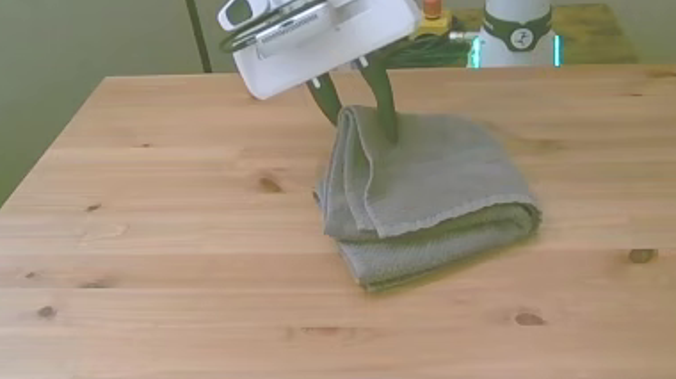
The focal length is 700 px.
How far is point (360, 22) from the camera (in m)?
0.70
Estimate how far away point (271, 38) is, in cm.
72.7
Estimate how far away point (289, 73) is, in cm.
73.4
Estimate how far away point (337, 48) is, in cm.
71.5
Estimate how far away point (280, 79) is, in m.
0.74
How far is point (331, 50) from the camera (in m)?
0.72
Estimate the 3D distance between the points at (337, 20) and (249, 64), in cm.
11.0
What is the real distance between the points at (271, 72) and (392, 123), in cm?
13.8
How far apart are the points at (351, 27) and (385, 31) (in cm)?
3.5
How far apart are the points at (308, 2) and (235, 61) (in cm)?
10.7
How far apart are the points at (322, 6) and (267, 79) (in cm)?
10.2
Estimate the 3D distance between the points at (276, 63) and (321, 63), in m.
0.05
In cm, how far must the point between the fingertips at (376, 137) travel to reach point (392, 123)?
3.2
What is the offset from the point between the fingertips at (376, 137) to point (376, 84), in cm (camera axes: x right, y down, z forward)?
0.2, -5.6, -3.4
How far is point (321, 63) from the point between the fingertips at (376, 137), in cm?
10.3
